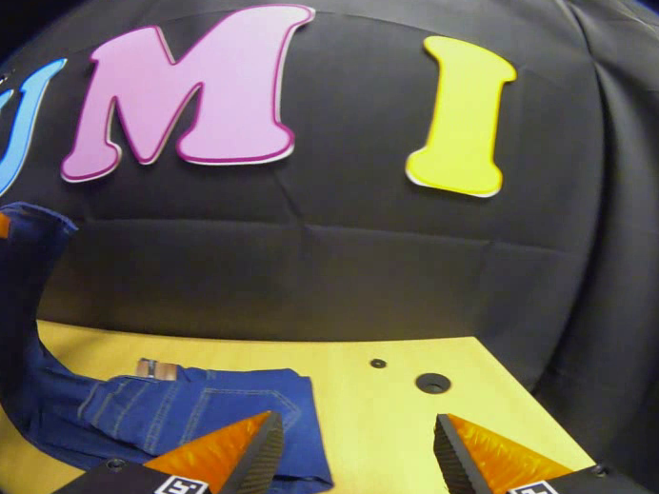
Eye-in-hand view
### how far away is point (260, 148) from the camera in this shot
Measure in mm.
About 369 millimeters.

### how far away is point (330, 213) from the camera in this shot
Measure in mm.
About 412 millimeters.

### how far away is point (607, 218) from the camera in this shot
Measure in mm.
About 410 millimeters.

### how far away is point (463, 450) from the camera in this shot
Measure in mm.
About 85 millimeters.

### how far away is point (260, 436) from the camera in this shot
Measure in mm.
About 104 millimeters.

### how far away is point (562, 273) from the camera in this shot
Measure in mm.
About 452 millimeters.

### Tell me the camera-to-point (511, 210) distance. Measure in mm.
About 420 millimeters.

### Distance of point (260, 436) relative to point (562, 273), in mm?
About 586 millimeters.

